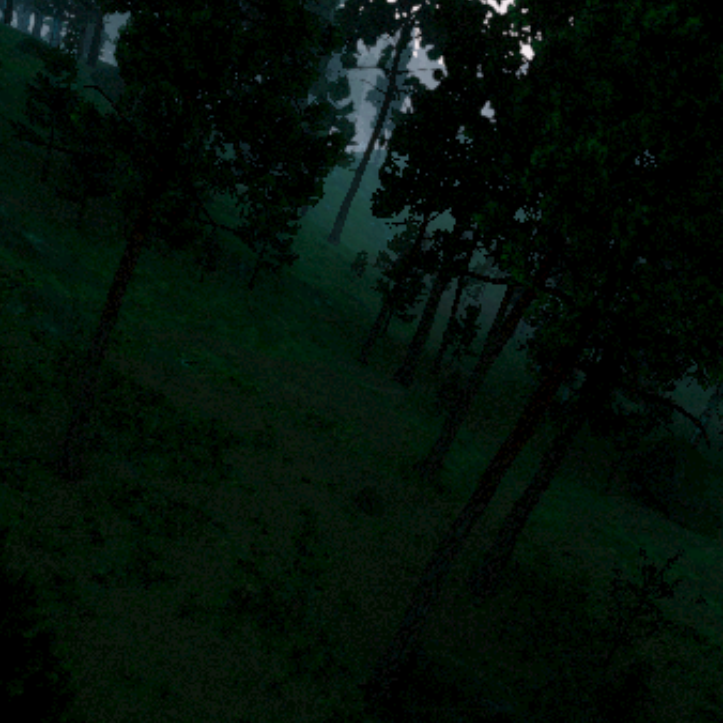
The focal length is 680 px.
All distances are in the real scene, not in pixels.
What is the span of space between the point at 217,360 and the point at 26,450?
15.8 metres

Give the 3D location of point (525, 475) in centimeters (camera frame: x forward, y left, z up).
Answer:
(4821, -1188, -842)

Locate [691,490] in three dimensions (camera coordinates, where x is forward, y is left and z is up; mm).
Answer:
(50171, -25282, -10020)

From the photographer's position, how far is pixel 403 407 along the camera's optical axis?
158ft

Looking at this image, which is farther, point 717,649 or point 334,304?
point 334,304

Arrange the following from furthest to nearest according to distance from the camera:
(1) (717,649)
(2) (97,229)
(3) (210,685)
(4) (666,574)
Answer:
(2) (97,229) → (4) (666,574) → (1) (717,649) → (3) (210,685)

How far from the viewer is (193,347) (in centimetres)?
4050

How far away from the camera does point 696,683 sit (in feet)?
95.5

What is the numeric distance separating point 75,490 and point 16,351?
884 centimetres

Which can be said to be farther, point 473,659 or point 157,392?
point 157,392

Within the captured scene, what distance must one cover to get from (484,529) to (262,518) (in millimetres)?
13658

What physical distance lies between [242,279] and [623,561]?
3503 cm

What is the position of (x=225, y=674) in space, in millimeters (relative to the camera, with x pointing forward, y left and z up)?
(20361, 4108, -9621)

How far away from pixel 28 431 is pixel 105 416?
354cm

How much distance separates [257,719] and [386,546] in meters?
12.3

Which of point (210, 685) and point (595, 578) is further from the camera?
point (595, 578)

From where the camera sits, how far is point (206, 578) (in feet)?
77.2

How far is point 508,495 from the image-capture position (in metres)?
42.7

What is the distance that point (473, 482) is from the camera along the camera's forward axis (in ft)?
137

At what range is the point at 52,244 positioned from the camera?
134 ft

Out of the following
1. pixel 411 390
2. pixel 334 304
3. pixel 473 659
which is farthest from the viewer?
pixel 334 304

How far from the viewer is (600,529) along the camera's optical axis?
41923mm

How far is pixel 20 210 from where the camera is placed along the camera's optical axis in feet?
141
